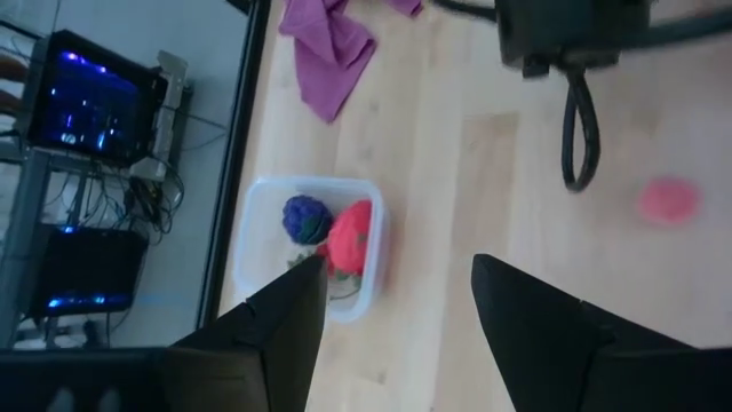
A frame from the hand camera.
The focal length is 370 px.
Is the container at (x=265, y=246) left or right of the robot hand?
left
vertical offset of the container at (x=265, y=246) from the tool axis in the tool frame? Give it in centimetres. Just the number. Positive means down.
12.4
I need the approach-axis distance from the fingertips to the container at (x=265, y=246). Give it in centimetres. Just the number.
27.7
